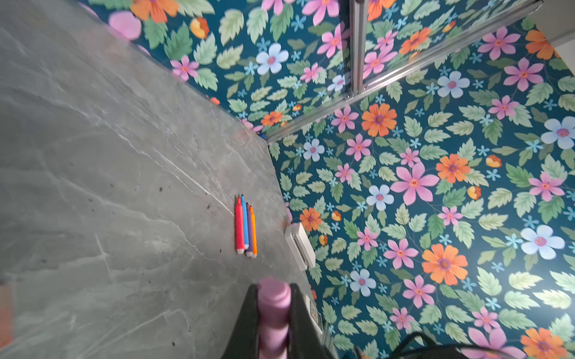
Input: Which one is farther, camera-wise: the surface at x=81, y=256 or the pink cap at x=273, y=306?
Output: surface at x=81, y=256
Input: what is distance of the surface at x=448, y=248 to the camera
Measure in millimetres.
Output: 651
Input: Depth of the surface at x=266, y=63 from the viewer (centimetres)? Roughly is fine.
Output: 52
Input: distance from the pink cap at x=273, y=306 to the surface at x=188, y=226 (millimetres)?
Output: 279
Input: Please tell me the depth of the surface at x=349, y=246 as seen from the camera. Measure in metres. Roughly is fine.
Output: 0.76
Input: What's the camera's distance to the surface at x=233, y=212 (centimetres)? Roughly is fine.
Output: 44
